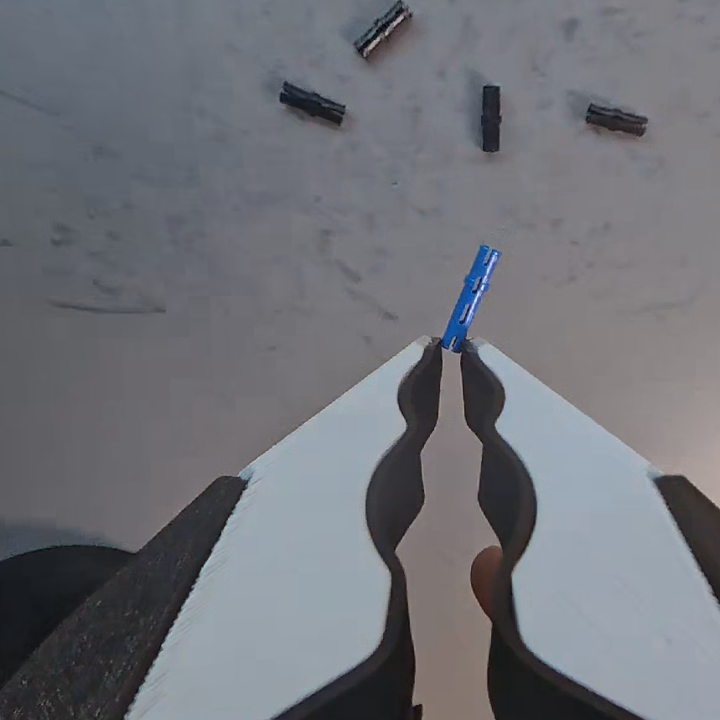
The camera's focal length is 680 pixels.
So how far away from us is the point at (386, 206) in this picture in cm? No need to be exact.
It's roughly 19 centimeters from the lens.
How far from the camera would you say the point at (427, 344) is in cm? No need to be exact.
Somewhere near 14 centimeters.
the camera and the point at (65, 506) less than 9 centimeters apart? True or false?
False.
